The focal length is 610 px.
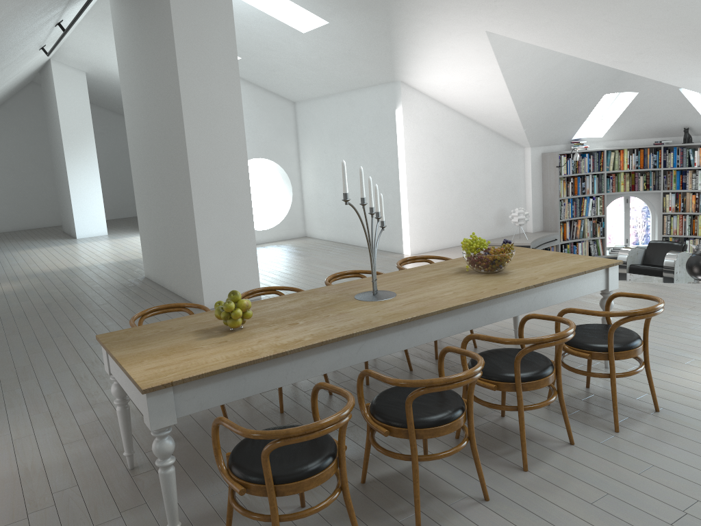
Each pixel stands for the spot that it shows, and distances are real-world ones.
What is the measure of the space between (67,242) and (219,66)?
887 cm

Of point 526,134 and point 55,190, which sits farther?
point 55,190

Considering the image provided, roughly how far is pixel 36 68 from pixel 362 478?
13.5 metres

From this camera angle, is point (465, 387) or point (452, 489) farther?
point (465, 387)

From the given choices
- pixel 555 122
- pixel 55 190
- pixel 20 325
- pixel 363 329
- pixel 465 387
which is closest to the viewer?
pixel 363 329

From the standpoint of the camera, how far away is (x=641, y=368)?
3.60m

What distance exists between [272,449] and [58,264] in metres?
9.92

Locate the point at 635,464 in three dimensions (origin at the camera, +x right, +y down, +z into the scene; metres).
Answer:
(1.48, 1.14, 3.16)

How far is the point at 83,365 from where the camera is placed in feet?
17.5

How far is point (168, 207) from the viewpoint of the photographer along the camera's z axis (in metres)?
7.59

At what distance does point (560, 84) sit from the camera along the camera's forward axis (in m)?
8.55

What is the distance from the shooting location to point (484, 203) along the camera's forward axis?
1008 centimetres

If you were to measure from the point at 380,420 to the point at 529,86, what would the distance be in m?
6.59

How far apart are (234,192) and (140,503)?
4.33 meters

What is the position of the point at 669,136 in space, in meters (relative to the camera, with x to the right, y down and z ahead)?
(5.50, -1.87, 10.47)

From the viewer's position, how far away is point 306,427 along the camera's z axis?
2247mm

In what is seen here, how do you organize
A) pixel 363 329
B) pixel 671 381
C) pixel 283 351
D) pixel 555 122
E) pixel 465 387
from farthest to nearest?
pixel 555 122 → pixel 671 381 → pixel 465 387 → pixel 363 329 → pixel 283 351

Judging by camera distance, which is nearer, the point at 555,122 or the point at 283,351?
the point at 283,351

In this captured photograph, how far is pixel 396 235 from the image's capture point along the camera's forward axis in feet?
31.4

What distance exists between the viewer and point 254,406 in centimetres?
422

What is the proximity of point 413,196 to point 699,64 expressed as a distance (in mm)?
4203

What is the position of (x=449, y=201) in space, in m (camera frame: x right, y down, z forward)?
(1.57, -0.69, 9.66)

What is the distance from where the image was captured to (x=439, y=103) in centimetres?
935
